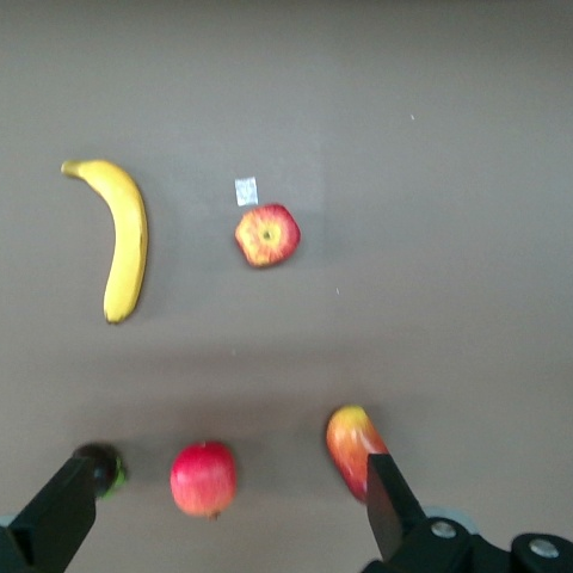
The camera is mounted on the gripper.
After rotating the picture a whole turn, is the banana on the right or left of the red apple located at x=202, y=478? Left
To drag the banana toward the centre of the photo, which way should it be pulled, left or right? Right
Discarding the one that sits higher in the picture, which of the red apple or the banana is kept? The red apple
